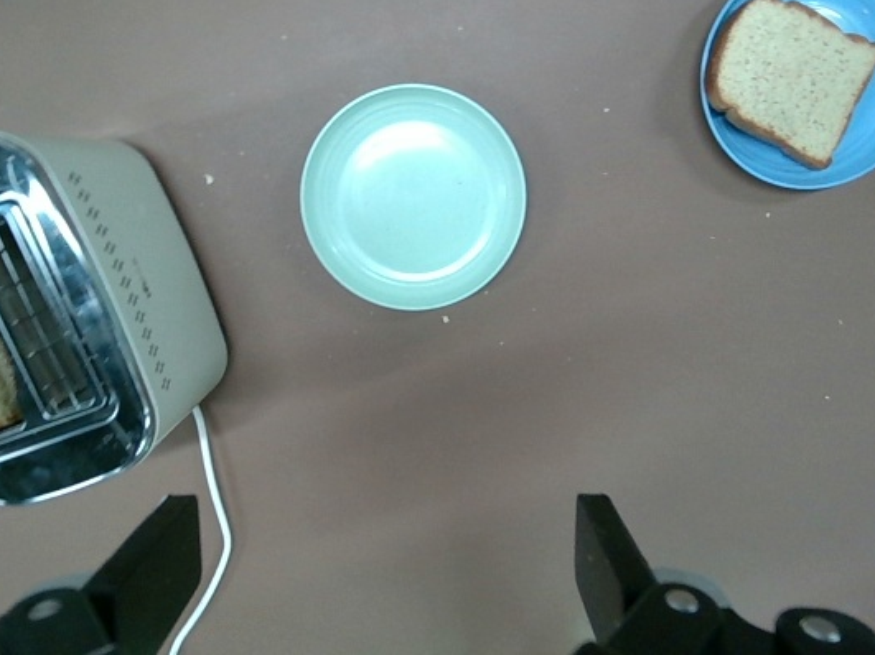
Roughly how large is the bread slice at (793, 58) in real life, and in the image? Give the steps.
True size ≈ 11.0 cm
Opposite edges: (756, 135), (817, 12)
Size in the image = sqrt((817 - 756)^2 + (135 - 12)^2) = 137 px
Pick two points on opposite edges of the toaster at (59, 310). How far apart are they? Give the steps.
True size ≈ 23.8 cm
Opposite edges: (13, 136), (104, 478)
Size in the image = sqrt((104 - 13)^2 + (478 - 136)^2) = 354 px
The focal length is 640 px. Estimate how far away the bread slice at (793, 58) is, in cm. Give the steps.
Distance = focal length * true size / size in the image = 640 * 11.0 / 137 = 51.4 cm
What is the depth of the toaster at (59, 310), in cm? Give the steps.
Distance = focal length * true size / size in the image = 640 * 23.8 / 354 = 43.0 cm
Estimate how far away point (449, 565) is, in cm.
64.6
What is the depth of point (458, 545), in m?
0.642
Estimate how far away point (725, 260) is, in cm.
59.2
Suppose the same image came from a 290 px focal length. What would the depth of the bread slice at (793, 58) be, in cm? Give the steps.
Distance = focal length * true size / size in the image = 290 * 11.0 / 137 = 23.3 cm
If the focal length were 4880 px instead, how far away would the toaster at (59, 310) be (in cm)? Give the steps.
Distance = focal length * true size / size in the image = 4880 * 23.8 / 354 = 328.1 cm
